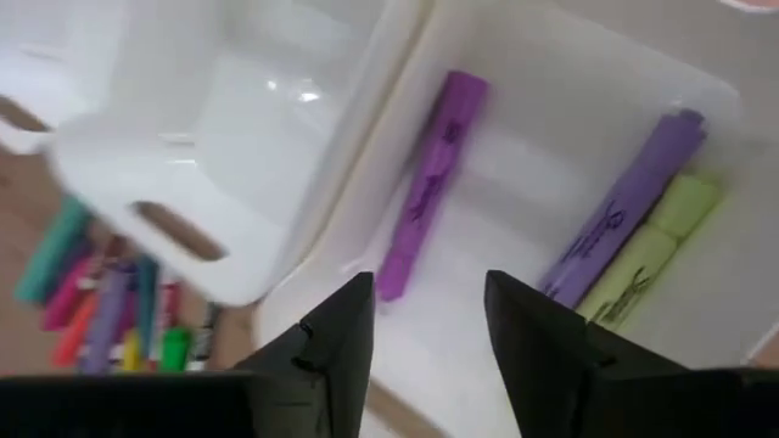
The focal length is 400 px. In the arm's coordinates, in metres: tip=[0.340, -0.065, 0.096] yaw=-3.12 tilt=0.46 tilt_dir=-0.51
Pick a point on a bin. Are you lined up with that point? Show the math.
Bin: pixel (754, 183)
Going straight down, the gripper lands at: (495, 232)
Offset right in the image: about 0.104 m
Offset up in the image: about 0.027 m
Image right, in the arm's axes = (cos(yaw), sin(yaw)) = (cos(-3.12), sin(-3.12)) = (-1.000, -0.022)
Image up, in the arm's axes = (-sin(yaw), cos(yaw)) = (0.022, -1.000)
Move = offset right * image right + offset up * image up = 0.104 * (-1.000, -0.022) + 0.027 * (0.022, -1.000) = (-0.103, -0.029) m
Target = tip + move = (0.340, -0.065) + (-0.103, -0.029) = (0.237, -0.094) m
Distance to move = sqrt((-0.103)^2 + (-0.029)^2) = 0.107 m
Lined up (within 0.02 m)? 0.107 >= 0.02, so no
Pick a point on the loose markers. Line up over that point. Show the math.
Loose markers: pixel (105, 309)
Going straight down, the gripper lands at: (495, 232)
Offset right in the image: about -0.278 m
Offset up in the image: about -0.074 m
Image right, in the arm's axes = (cos(yaw), sin(yaw)) = (cos(-3.12), sin(-3.12)) = (-1.000, -0.022)
Image up, in the arm's axes = (-sin(yaw), cos(yaw)) = (0.022, -1.000)
Move = offset right * image right + offset up * image up = -0.278 * (-1.000, -0.022) + (-0.074) * (0.022, -1.000) = (0.276, 0.080) m
Target = tip + move = (0.340, -0.065) + (0.276, 0.080) = (0.616, 0.015) m
Distance to move = sqrt(0.276^2 + 0.080^2) = 0.287 m
Lined up before the move (within 0.02 m)? 0.287 >= 0.02, so no
